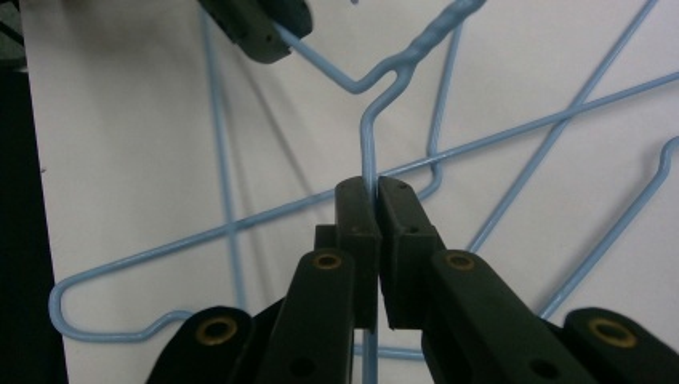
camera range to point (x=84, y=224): 198 mm
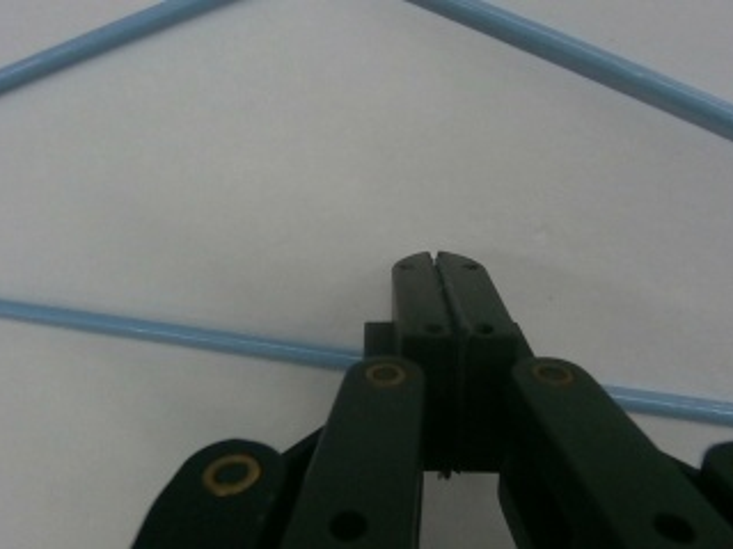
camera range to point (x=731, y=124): 103 mm
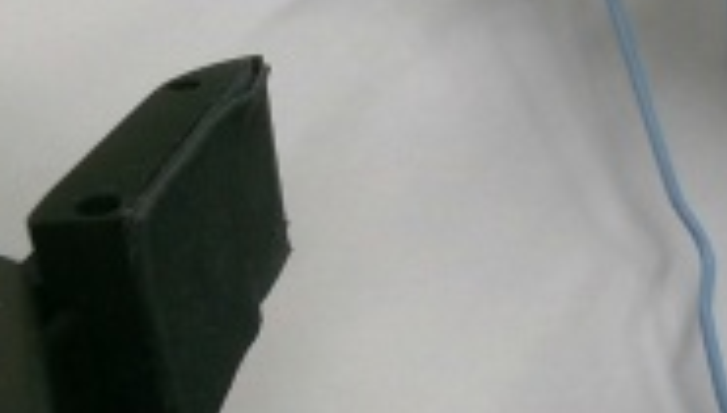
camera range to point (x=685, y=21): 335 mm
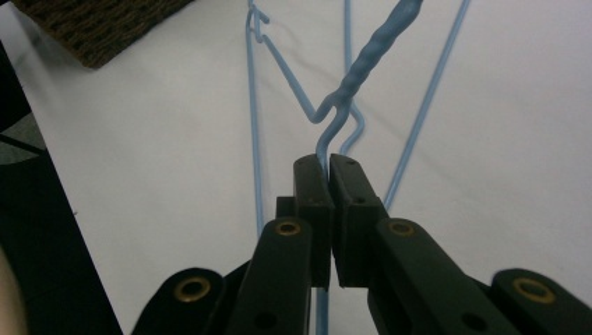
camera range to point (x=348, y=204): 75 mm
